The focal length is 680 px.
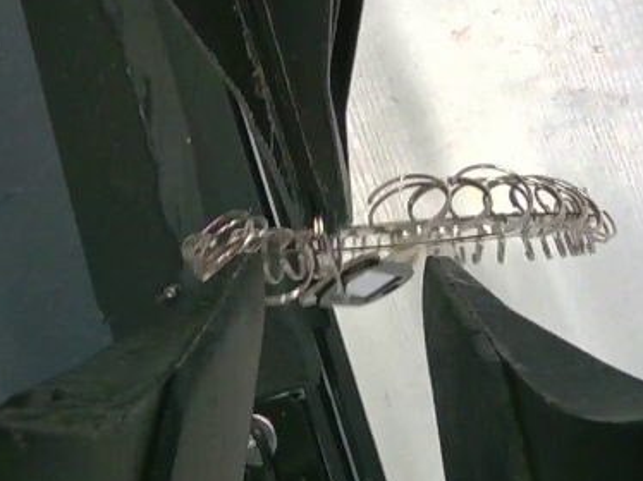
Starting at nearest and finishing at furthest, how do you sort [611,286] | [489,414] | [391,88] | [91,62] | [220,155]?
[489,414]
[611,286]
[391,88]
[220,155]
[91,62]

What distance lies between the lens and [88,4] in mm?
468

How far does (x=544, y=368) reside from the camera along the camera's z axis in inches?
3.29

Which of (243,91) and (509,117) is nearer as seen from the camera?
(243,91)

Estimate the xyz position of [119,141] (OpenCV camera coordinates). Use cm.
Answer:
(-13.7, -6.8, 46.2)

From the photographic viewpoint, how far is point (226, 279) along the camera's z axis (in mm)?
128

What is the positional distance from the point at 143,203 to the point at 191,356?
381 millimetres

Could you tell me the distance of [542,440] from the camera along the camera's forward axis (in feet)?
0.21

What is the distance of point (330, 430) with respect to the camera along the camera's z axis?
0.42 meters

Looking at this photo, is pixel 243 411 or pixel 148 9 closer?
pixel 243 411

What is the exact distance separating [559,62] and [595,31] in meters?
0.03

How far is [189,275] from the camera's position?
44.5 centimetres

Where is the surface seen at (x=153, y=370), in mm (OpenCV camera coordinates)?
(-21, 16, 86)

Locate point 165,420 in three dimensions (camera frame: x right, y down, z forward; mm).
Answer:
(-17, 20, 78)

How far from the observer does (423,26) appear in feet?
1.30

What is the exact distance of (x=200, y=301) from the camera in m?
0.12

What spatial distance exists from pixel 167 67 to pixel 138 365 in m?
0.39

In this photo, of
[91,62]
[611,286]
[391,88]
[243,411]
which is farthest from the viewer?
[91,62]

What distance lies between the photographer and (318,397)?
418 mm

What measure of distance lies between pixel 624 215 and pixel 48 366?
0.39 meters

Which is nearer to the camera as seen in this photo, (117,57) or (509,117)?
(509,117)

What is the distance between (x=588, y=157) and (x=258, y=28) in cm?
28.8

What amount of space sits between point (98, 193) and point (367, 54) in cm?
20.6
